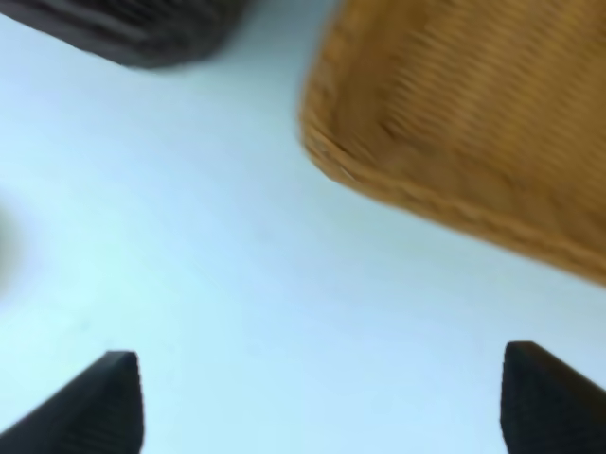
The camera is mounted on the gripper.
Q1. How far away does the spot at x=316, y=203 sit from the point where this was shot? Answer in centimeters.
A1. 32.3 cm

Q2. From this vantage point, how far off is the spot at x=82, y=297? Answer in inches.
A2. 12.7 in

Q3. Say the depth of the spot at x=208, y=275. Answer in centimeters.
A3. 32.3 cm

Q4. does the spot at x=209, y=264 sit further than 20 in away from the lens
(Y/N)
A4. N

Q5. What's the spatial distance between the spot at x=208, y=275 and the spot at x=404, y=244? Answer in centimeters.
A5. 11.3 cm

